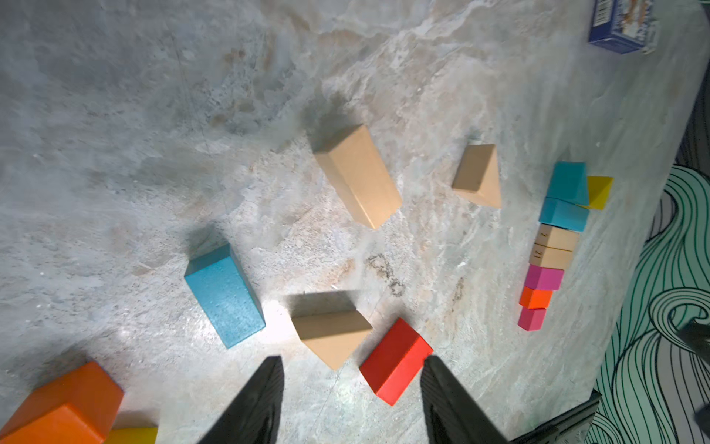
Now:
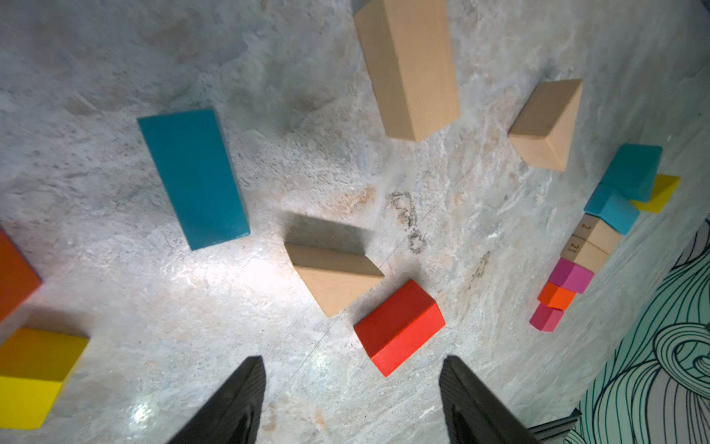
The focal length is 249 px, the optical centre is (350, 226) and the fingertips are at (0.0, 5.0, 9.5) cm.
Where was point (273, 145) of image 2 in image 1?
[272, 253]
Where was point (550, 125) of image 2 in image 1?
[479, 182]
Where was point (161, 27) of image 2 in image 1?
[187, 205]
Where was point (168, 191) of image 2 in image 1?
[202, 307]
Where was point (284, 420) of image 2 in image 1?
out of view
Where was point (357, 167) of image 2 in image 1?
[336, 248]
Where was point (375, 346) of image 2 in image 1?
[378, 381]
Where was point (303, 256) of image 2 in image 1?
[305, 329]
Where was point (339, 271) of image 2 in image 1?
[335, 334]
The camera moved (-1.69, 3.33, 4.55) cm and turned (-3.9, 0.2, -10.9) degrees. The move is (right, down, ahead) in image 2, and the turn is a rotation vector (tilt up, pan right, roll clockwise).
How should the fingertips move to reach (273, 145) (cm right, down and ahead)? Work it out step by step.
Same point in image 1: (272, 253)
Lens distortion: small, but non-square pixels can throw off triangulation
Estimated depth ~ 12.5 cm
Right of the camera ~ -3.9 cm
Down from the camera ~ -3.8 cm
Offset = (right, down, depth) - fingertips = (-3.9, -3.8, 12.5) - (0.0, 5.0, 9.5) = (-3.9, -8.8, 3.0) cm
Between the fingers? no
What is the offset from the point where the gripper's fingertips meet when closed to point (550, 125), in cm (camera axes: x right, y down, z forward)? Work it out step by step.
Same point in image 1: (479, 182)
Lens distortion: small
With the camera's turn undone = (479, 182) rotated by (3.9, -0.2, 10.9) degrees = (487, 190)
Parallax in y = 190 - 125 = 65 px
Pixels from centre = 190 - 226 = -36 px
Depth = (focal length * move down - pixels from centre * move ahead) / parallax = (249 * 3.33 - (-36) * 4.55) / 65 = (829.17 - (-163.8)) / 65 = 992.97 / 65 = 15.3 cm
Right of the camera ~ 12.4 cm
Down from the camera ~ -5.8 cm
Offset = (right, down, depth) - fingertips = (12.4, -5.8, 15.3) - (0.0, 5.0, 9.5) = (12.4, -10.8, 5.8) cm
Between the fingers? no
